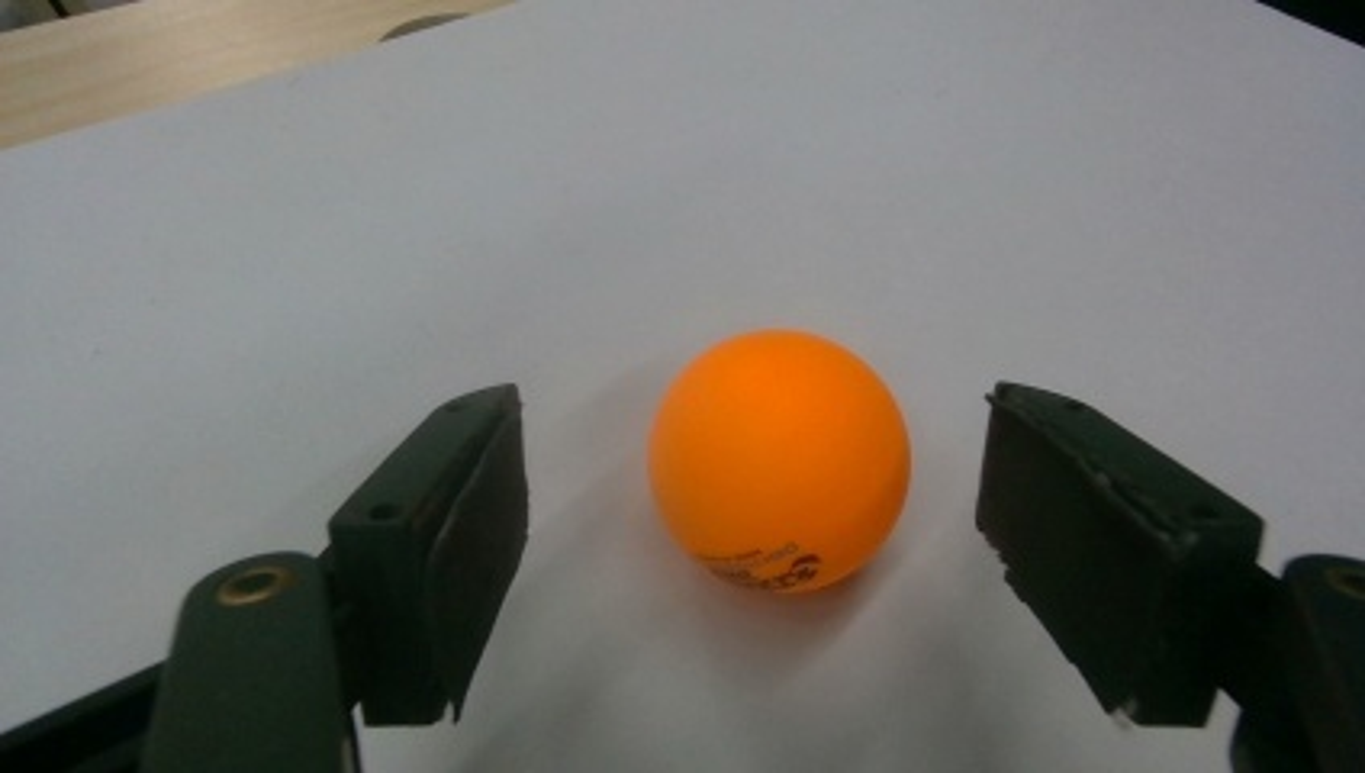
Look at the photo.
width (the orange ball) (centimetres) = 3.6
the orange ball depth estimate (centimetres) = 9.2
